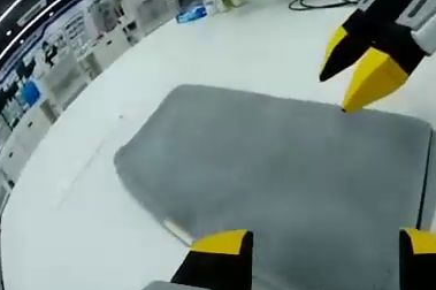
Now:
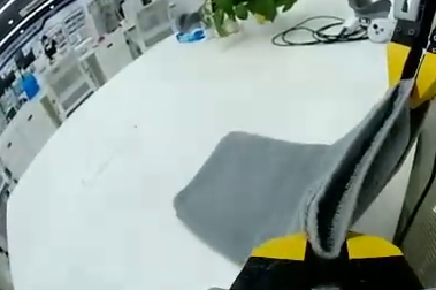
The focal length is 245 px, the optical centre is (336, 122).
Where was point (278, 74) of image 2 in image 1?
[303, 36]
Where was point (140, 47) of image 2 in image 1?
[140, 38]
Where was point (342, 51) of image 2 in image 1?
hidden
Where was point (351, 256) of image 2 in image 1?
on the gripper
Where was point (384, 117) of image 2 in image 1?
moved
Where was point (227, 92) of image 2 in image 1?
[237, 62]
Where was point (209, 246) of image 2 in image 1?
out of view
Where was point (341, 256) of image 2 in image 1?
on the gripper
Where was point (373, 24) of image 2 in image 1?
out of view
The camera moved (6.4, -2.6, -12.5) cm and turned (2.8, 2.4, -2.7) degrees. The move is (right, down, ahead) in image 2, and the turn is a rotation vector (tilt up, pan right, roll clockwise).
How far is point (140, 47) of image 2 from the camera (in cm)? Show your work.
Same point in image 1: (140, 38)
Lens distortion: too large to triangulate
Depth ≈ 189.6 cm
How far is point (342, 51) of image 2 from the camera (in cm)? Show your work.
Same point in image 1: hidden, so can't triangulate
Depth ≈ 63.2 cm
